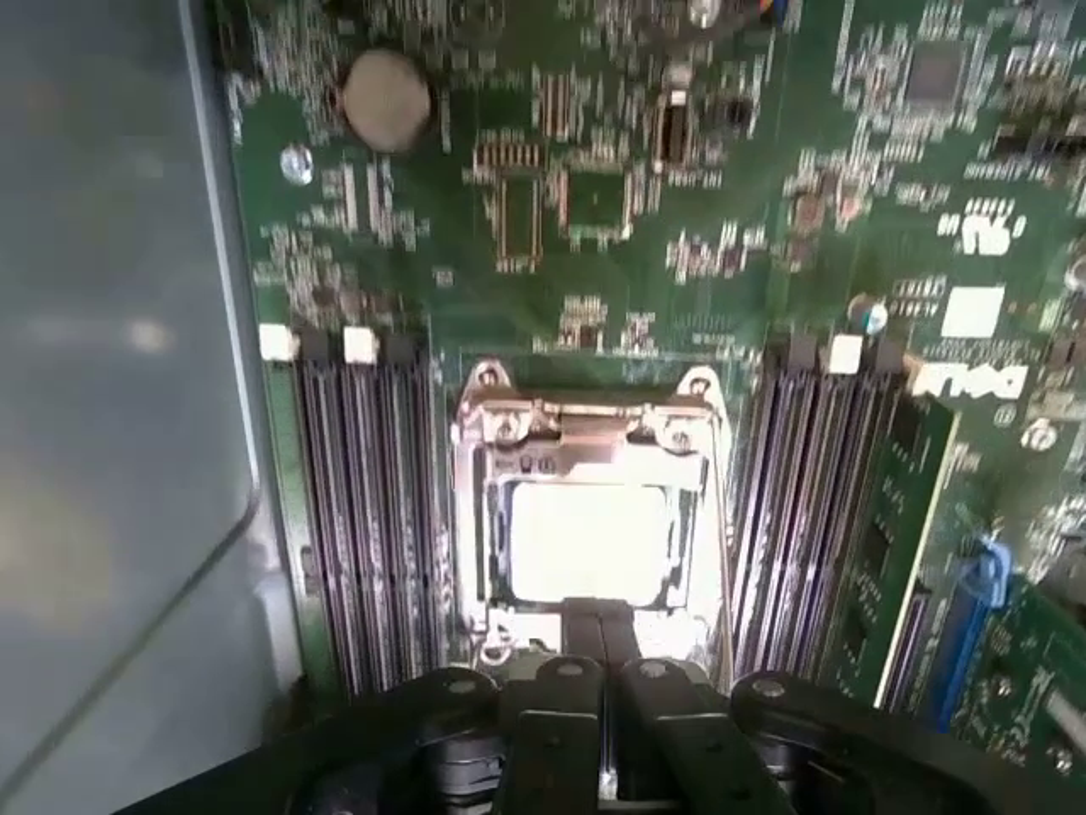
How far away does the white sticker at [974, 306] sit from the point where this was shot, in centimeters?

16.7 cm.

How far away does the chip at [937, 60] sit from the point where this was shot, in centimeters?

14.7 cm.

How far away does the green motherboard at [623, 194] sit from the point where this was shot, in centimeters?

16.0 cm.

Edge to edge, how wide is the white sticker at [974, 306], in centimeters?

1.4 cm.

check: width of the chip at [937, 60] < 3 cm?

Yep.

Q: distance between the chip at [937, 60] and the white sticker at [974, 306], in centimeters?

5.9 cm.

